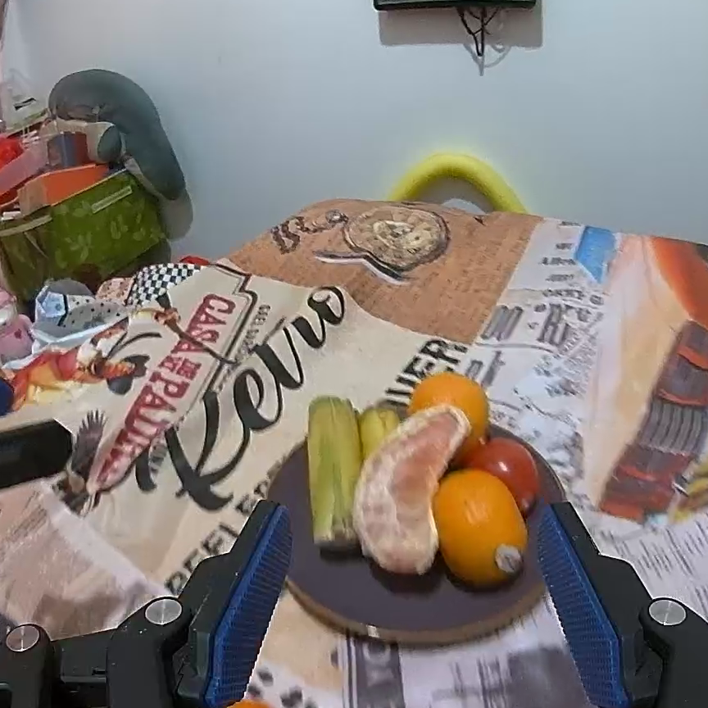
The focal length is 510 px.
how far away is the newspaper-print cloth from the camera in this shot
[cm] 43.2 centimetres
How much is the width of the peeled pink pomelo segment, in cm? 4.2 centimetres
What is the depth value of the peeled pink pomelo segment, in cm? 27.7 centimetres
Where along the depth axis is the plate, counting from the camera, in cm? 27.2 centimetres
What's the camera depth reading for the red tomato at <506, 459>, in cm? 31.0 centimetres
